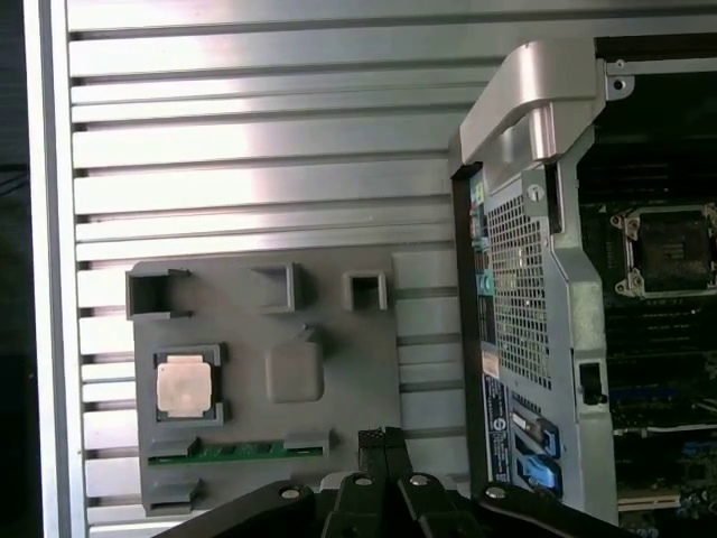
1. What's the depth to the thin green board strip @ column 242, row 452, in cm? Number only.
35
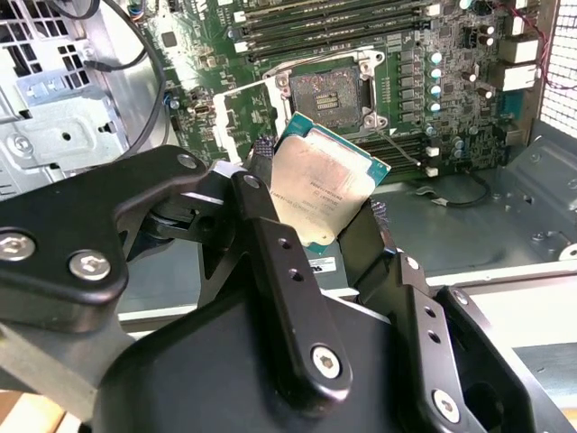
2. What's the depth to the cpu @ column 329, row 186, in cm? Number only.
14
